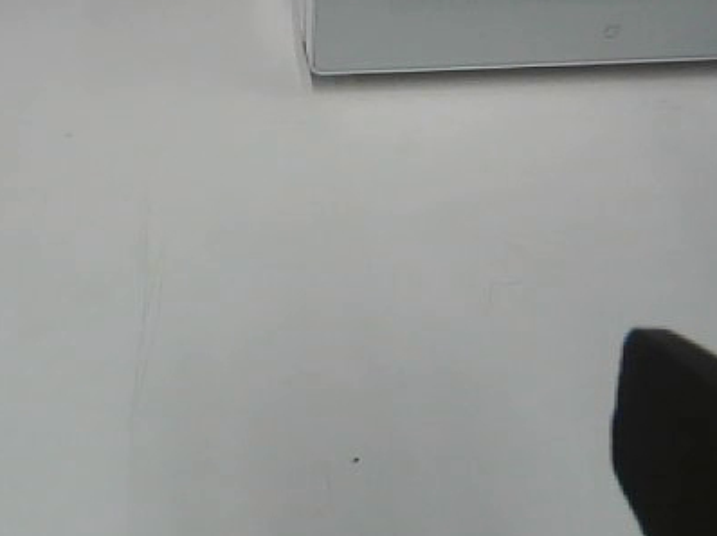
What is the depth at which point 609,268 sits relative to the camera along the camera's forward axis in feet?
1.517

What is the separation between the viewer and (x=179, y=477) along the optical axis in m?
0.380

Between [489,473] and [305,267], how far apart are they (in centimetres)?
13.2

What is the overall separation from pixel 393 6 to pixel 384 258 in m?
0.142

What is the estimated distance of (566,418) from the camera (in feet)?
1.346

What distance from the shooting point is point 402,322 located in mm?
435

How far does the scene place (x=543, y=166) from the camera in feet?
1.652

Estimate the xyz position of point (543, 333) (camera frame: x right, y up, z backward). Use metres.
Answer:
(0.087, -0.030, -0.436)

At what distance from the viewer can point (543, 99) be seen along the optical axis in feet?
1.760

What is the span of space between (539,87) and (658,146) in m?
0.076

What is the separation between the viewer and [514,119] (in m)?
0.524

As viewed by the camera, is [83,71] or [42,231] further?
[83,71]

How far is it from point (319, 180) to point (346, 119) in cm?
5.2

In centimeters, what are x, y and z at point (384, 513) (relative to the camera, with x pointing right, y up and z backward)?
(1.0, -10.0, -37.7)

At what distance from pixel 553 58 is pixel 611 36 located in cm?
3.3

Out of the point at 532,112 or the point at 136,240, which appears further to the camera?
the point at 532,112

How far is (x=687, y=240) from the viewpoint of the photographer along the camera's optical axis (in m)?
0.477

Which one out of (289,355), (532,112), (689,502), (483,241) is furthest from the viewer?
(532,112)

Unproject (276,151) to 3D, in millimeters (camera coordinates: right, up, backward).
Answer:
(-46, 66, -499)

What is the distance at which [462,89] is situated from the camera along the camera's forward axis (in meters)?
0.538

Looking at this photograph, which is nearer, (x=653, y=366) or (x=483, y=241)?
(x=653, y=366)

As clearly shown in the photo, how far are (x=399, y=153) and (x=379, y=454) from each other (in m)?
0.182

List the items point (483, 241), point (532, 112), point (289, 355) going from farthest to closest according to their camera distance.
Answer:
point (532, 112)
point (483, 241)
point (289, 355)
